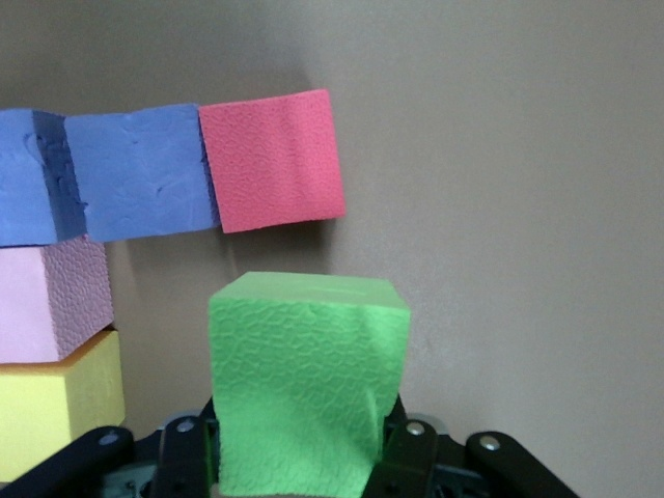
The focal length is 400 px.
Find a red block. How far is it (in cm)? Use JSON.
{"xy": [272, 160], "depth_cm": 18.6}
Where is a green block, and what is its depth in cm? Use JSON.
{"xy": [306, 379], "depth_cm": 11.9}
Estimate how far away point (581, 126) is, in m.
0.247
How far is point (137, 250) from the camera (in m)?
0.250
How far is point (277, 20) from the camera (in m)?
0.227
